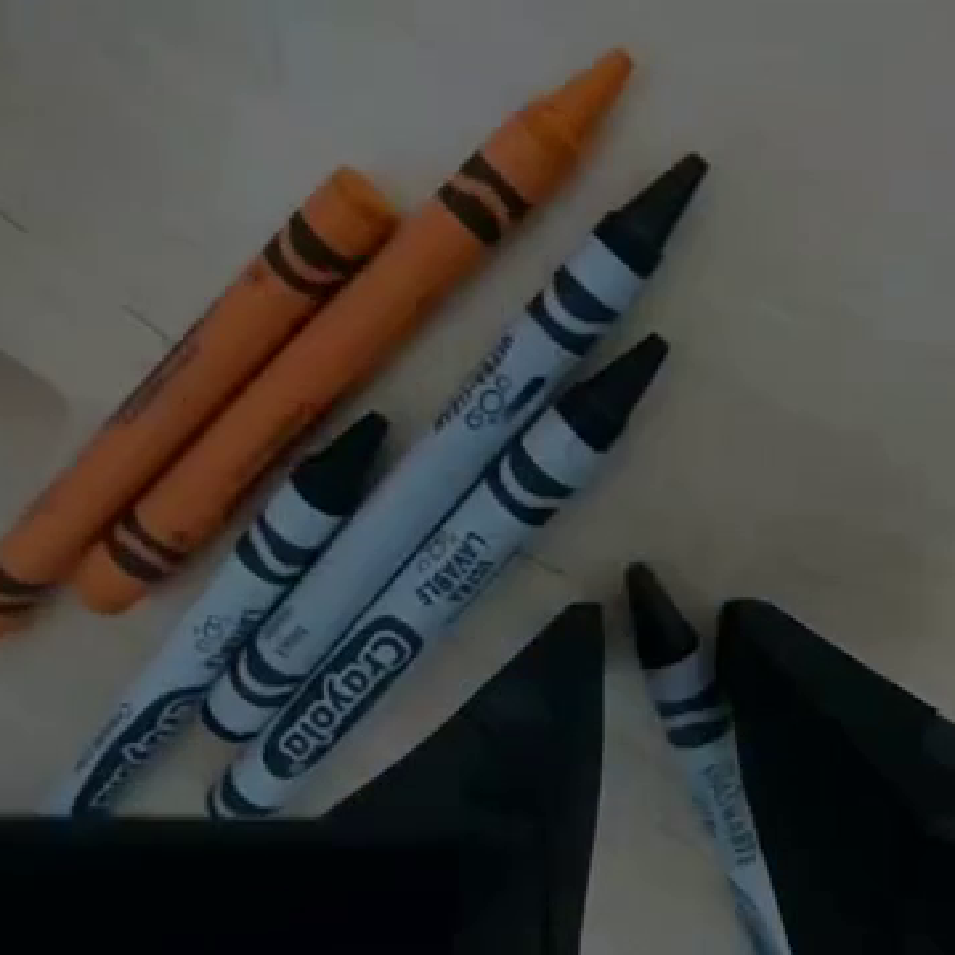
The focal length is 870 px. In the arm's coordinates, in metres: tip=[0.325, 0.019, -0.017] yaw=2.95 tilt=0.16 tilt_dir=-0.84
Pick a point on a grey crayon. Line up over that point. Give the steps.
Grey crayon: at (537, 476)
Where the gripper would land: (678, 627)
Gap right in the picture: about -0.015 m
Gap up in the picture: about 0.024 m
Picture right, in the arm's axes = (cos(yaw), sin(yaw)) = (cos(2.95), sin(2.95)) = (-0.982, 0.190)
Picture up, in the arm's axes = (-sin(yaw), cos(yaw)) = (-0.190, -0.982)
Move = gap right * picture right + gap up * picture up = -0.015 * (-0.982, 0.190) + 0.024 * (-0.190, -0.982) = (0.010, -0.026) m
New position = tip + move = (0.325, 0.019) + (0.010, -0.026) = (0.335, -0.007) m
Length of the move = sqrt(0.010^2 + (-0.026)^2) = 0.028 m
Lined up before the move (within 0.02 m)? 0.028 >= 0.02, so no
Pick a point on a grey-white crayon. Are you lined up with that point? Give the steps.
Grey-white crayon: at (571, 314)
Where the gripper would land: (678, 627)
Gap right in the picture: about -0.012 m
Gap up in the picture: about 0.039 m
Picture right, in the arm's axes = (cos(yaw), sin(yaw)) = (cos(2.95), sin(2.95)) = (-0.982, 0.190)
Picture up, in the arm's axes = (-sin(yaw), cos(yaw)) = (-0.190, -0.982)
Move = gap right * picture right + gap up * picture up = -0.012 * (-0.982, 0.190) + 0.039 * (-0.190, -0.982) = (0.004, -0.041) m
New position = tip + move = (0.325, 0.019) + (0.004, -0.041) = (0.329, -0.022) m
Length of the move = sqrt(0.004^2 + (-0.041)^2) = 0.041 m
Lined up (within 0.02 m)? 0.041 >= 0.02, so no
